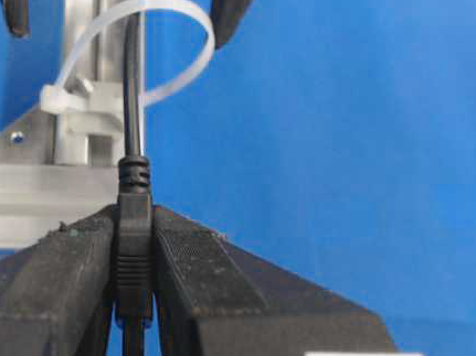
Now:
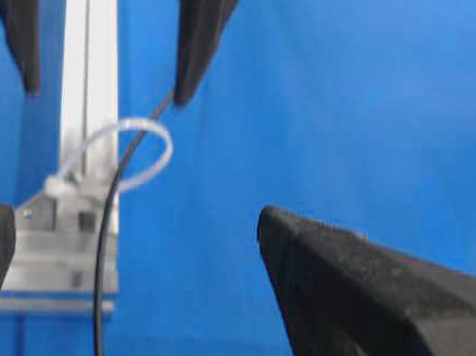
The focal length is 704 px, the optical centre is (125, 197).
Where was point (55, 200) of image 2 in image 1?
[55, 117]
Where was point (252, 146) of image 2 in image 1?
[325, 35]
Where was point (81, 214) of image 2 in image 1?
[92, 138]
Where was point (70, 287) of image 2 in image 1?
hidden
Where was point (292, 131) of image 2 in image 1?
[378, 15]
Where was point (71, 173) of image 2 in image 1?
[76, 79]
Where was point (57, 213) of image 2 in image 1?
[59, 135]
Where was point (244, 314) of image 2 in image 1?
[315, 272]
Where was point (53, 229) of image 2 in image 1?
[54, 159]
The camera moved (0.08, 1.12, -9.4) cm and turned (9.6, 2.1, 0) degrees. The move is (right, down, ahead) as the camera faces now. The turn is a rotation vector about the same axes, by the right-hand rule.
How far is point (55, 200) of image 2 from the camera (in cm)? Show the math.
Same point in image 1: (55, 117)
Lens distortion: small
With the camera's turn undone = (55, 117) rotated by (-9.6, -2.1, 0) degrees = (29, 235)
Shift in y = 235 − 200 = 35 px
Pixels from centre = 235 − 197 = 38 px
Depth = (focal length × move down − pixels from centre × move ahead) / shift = (704 × 1.12 − 38 × (-9.4)) / 35 = (788.48 − (-357.2)) / 35 = 1145.68 / 35 = 32.7 cm
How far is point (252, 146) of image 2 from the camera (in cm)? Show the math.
Same point in image 1: (325, 35)
Lens distortion: small
With the camera's turn undone = (325, 35) rotated by (-9.6, -2.1, 0) degrees = (293, 157)
Shift in x = 293 − 252 = 41 px
Pixels from centre = 293 − 125 = 168 px
Depth = (focal length × move right − pixels from centre × move ahead) / shift = (704 × 0.08 − 168 × (-9.4)) / 41 = (56.32 − (-1579.2)) / 41 = 1635.52 / 41 = 39.9 cm
